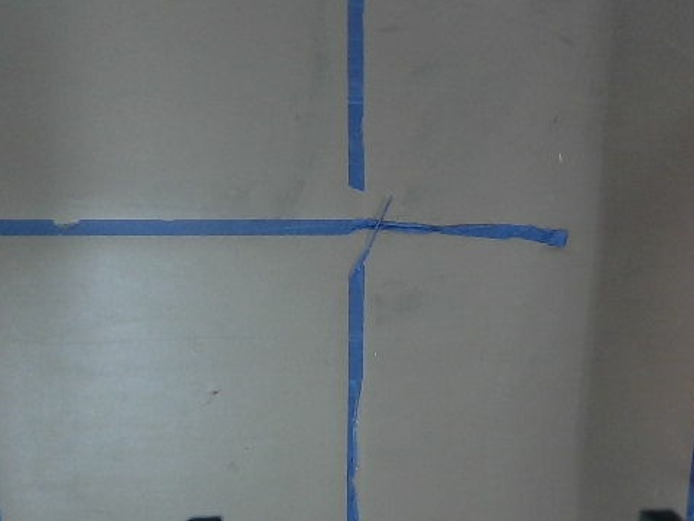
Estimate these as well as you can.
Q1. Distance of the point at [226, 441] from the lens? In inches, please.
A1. Approx. 17.9 inches.

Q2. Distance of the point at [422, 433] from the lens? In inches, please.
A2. Approx. 17.9 inches.

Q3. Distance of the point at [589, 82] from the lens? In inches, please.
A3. Approx. 16.5 inches.

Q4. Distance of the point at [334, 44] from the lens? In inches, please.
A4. Approx. 16.4 inches.

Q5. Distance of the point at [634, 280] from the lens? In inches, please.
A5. Approx. 17.2 inches.

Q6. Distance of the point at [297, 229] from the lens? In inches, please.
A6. Approx. 17.1 inches.

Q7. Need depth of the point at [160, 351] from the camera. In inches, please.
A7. Approx. 17.6 inches.

